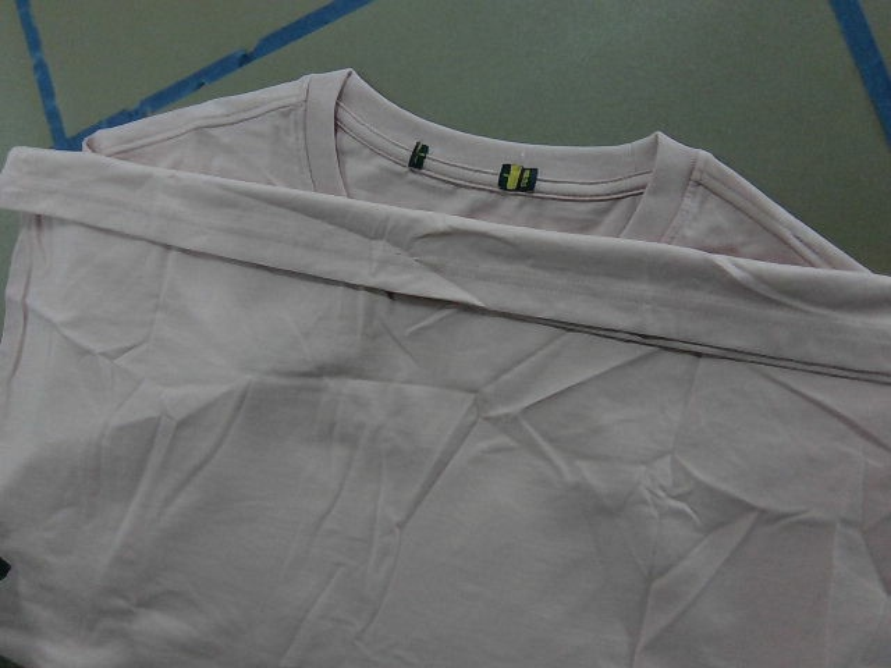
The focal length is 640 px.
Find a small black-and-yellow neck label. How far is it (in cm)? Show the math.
Position in the image: (515, 177)
Opposite edges: (500, 175), (535, 181)
Size in the image = √((535 - 500)² + (181 - 175)²) = 36 px
Real size ≈ 1.6 cm
Depth = focal length · real size / size in the image = 640 · 1.6 / 36 = 28.4 cm
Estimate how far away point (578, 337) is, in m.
0.292
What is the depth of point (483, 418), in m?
0.302
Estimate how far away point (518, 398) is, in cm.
29.8
